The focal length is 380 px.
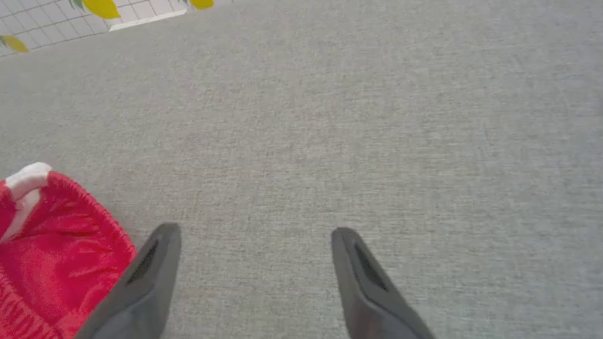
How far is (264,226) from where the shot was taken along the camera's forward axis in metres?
0.173

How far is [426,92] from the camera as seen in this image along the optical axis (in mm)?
210

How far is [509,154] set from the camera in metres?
0.178

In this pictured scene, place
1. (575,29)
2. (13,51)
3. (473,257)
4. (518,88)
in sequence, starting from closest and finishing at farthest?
(473,257) < (518,88) < (575,29) < (13,51)

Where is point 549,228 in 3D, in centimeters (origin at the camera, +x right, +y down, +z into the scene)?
(9.2, 2.3, 15.5)

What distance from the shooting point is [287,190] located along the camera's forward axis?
184mm

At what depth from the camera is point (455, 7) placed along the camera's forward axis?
10.13 inches

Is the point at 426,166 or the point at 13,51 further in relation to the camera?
the point at 13,51

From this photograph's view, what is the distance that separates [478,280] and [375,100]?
105mm

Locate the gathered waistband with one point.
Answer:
[18,303]

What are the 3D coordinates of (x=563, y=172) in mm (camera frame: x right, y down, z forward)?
(105, 2, 169)

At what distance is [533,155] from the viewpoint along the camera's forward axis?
17.7 centimetres

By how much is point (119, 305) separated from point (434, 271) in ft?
0.384

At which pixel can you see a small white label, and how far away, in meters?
[26, 181], 0.169 meters

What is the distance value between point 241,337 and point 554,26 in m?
0.229

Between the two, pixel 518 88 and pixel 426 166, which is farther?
pixel 518 88

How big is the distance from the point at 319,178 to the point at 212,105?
0.307 feet

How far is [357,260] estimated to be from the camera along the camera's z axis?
97mm

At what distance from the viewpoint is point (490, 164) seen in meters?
0.177
